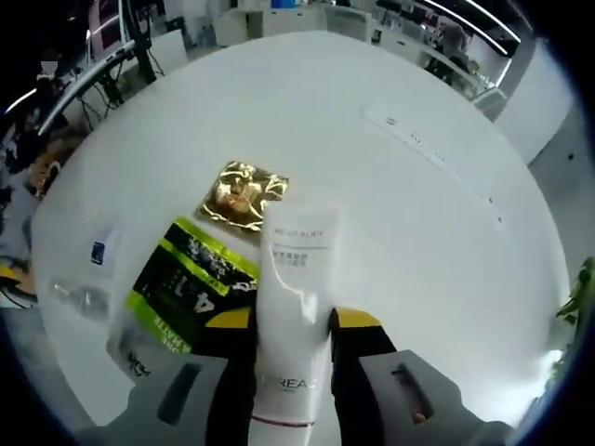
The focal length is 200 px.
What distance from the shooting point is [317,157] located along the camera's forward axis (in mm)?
185

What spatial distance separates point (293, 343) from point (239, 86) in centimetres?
33.0

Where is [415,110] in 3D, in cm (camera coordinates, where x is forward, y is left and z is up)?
(25.7, -21.2, 20.1)

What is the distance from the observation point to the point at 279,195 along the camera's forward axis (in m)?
0.163

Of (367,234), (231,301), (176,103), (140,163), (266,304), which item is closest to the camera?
(266,304)

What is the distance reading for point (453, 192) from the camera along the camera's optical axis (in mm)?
185

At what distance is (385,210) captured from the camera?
16.6 cm

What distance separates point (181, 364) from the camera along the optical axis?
49 mm

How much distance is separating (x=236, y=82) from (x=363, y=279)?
13.06 inches

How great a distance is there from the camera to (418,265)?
14.6 cm

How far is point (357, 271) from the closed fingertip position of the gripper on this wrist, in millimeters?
43

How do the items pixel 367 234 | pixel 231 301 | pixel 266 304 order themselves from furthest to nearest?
pixel 367 234 → pixel 231 301 → pixel 266 304

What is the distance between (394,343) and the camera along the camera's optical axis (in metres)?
0.119

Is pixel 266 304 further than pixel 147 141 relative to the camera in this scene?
No

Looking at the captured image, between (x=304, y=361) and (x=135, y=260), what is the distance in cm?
16.1

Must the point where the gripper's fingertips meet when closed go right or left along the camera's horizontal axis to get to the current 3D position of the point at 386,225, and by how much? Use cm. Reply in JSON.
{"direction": "right", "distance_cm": 6.9}

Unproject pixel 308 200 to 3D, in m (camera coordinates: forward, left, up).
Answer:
(0.164, -0.011, 0.020)

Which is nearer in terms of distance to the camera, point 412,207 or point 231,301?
point 231,301

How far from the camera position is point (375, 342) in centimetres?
6.8

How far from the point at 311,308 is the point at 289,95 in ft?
0.866

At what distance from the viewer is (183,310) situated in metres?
0.117

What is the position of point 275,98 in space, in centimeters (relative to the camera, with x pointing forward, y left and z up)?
(22.9, 2.6, 17.0)

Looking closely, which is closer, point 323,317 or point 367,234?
point 323,317

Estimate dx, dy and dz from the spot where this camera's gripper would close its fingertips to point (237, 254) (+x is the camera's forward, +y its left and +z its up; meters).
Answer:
(0.012, 0.053, 0.033)

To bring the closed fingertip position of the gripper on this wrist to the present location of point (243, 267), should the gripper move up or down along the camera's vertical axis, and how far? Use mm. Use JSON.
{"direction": "up", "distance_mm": 24}

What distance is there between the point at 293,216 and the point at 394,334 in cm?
12.0

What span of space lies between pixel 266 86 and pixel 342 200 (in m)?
0.220
